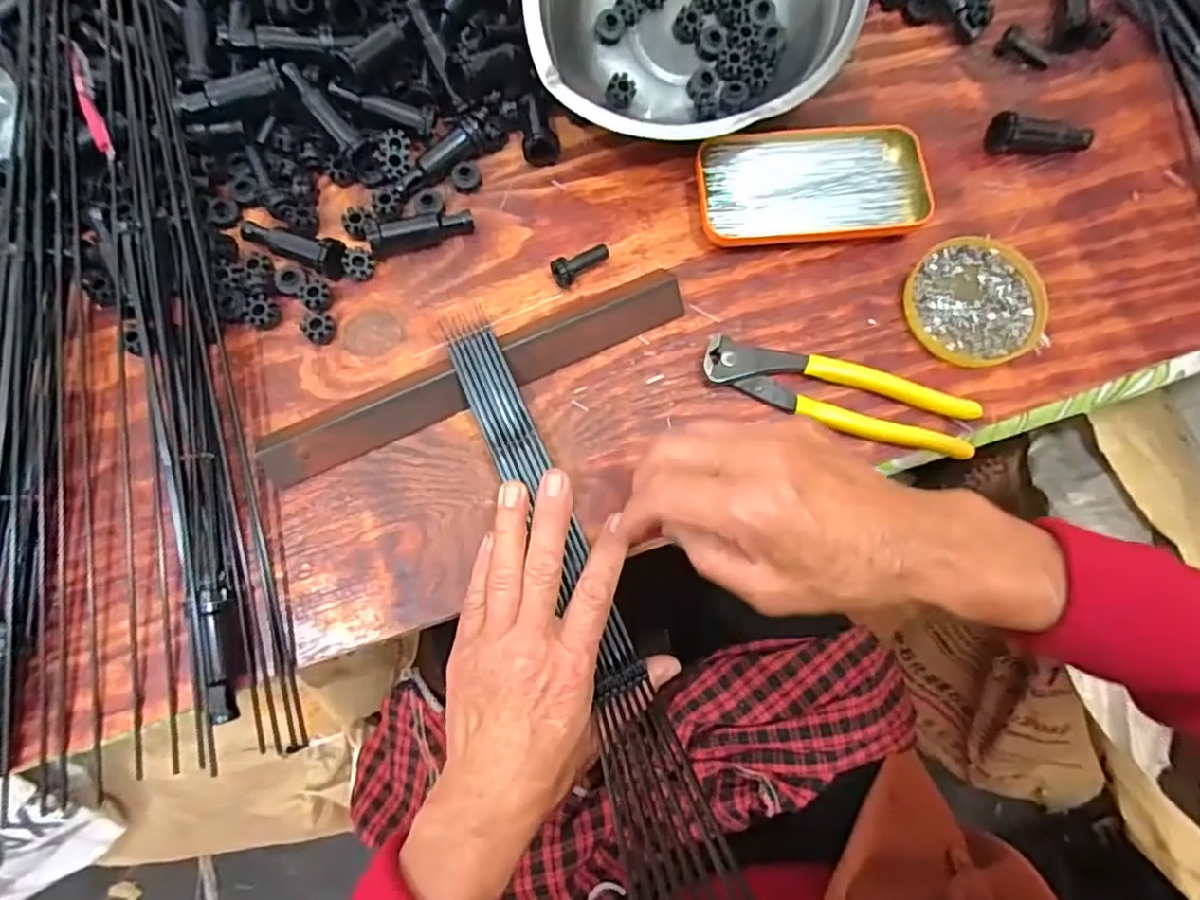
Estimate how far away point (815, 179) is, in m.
0.403
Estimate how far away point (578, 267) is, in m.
0.392
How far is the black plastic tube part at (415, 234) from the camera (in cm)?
39.9
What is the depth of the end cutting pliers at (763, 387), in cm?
38.1
